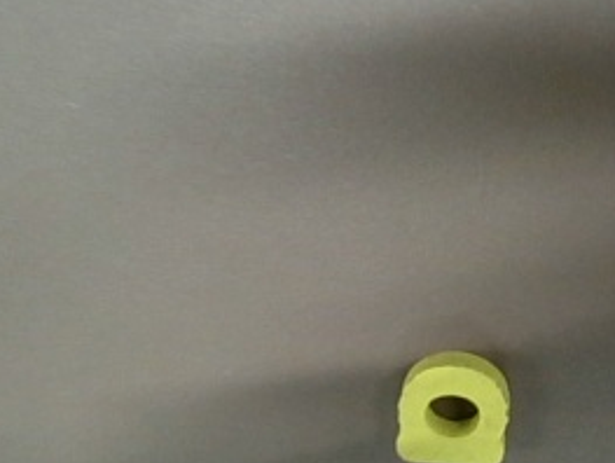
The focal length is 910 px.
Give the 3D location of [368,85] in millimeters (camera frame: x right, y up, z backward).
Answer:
(13, 30, -186)

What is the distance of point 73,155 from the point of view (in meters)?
0.20

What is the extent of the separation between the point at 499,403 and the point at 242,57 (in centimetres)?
9.2

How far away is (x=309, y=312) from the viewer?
0.673ft

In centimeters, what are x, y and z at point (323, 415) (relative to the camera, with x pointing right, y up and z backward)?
(0.4, -4.2, -21.3)

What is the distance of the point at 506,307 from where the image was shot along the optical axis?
0.20 m

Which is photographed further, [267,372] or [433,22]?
[267,372]

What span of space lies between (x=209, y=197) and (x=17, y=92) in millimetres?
45

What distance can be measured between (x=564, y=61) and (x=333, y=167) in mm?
53

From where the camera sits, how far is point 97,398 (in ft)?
0.73

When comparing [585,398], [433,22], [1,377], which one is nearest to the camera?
[433,22]

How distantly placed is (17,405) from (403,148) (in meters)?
0.11

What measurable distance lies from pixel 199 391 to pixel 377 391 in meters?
0.04

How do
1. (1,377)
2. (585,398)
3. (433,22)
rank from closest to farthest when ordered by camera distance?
(433,22), (585,398), (1,377)

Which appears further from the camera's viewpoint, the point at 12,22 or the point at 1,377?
the point at 1,377

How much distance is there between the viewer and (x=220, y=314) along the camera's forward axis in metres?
0.21

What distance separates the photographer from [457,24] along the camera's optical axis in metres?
0.18

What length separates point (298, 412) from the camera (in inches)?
8.43

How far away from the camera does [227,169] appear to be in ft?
0.65

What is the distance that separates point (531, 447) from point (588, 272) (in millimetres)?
45

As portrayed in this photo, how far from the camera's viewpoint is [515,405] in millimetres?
204

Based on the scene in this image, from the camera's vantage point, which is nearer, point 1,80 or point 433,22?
point 433,22

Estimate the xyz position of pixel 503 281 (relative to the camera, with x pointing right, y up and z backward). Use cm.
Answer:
(4.3, -1.1, -19.4)
